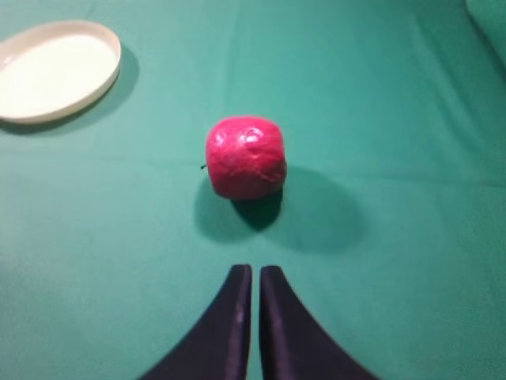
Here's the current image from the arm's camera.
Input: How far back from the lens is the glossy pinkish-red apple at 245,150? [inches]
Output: 12.5 in
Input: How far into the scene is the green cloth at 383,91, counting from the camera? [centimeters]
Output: 44.5 cm
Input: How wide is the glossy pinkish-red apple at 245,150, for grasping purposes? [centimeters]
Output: 6.6 cm
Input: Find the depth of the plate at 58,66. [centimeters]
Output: 50.4 cm
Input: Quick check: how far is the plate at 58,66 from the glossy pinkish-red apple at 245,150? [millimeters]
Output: 328 mm
